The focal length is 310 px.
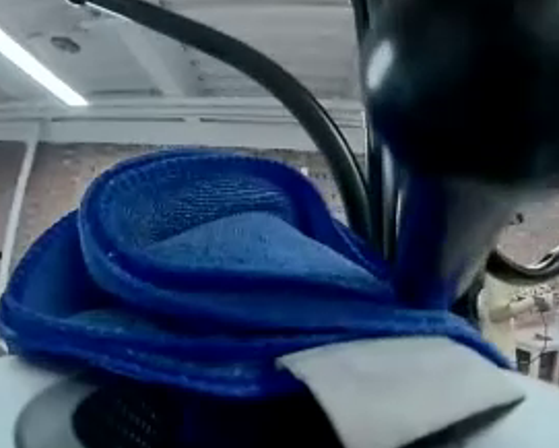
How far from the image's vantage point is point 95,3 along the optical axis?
13.8 cm

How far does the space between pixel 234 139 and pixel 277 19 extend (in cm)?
119.9

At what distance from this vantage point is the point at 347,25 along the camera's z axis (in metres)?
1.874

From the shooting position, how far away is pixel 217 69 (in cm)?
249.1

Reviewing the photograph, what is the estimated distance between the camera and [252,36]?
6.668 feet

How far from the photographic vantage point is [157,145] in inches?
111.55

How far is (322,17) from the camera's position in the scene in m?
1.810

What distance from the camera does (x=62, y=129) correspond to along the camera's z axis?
2889mm

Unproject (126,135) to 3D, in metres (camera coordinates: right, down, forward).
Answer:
(-1.559, -0.878, 2.857)

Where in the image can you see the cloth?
[211,271]

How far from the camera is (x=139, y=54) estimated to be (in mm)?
1746

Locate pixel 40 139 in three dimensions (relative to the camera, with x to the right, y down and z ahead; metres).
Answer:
(-2.710, -0.879, 2.850)

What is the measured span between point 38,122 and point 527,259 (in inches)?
204.84
